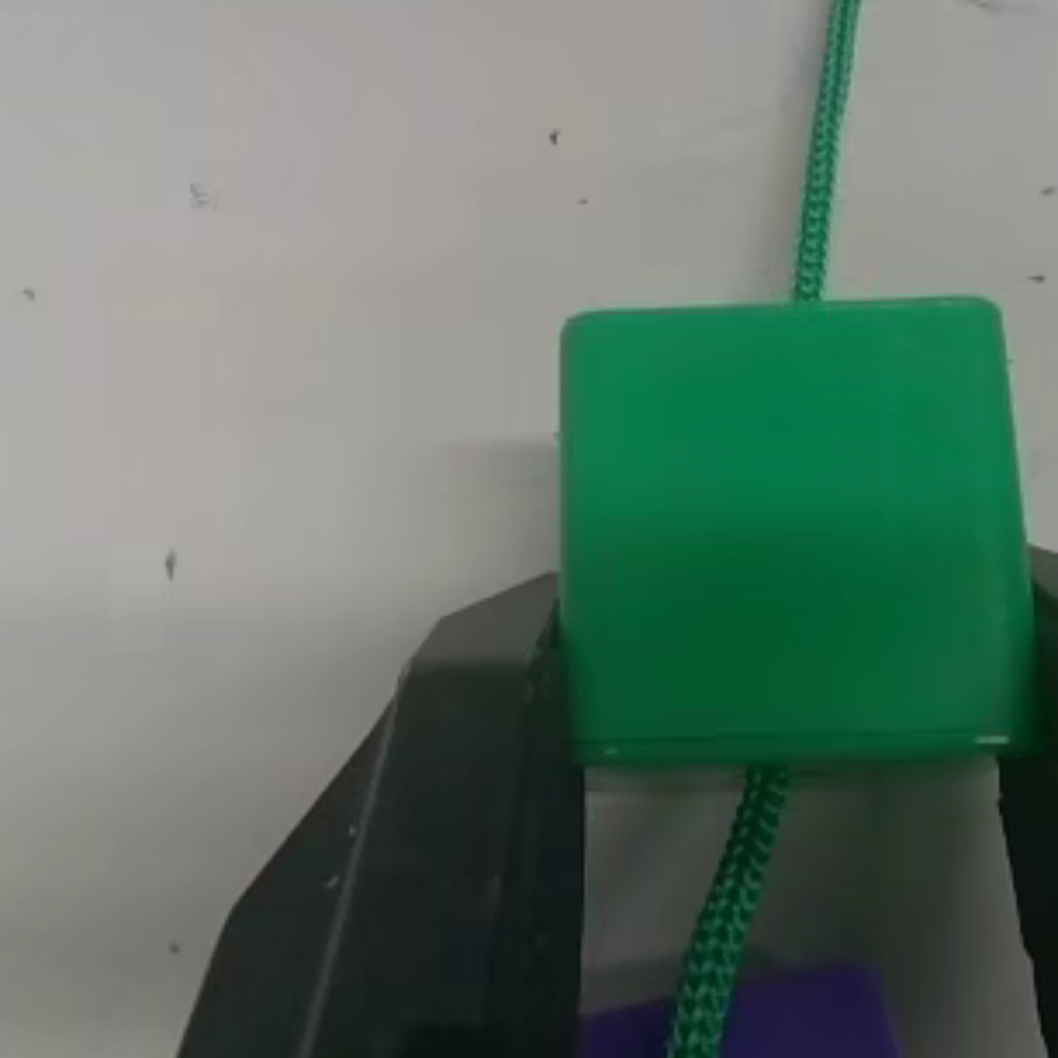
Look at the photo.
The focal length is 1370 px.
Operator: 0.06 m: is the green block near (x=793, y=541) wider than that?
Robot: No
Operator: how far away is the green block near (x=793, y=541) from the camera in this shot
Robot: 0.083 m
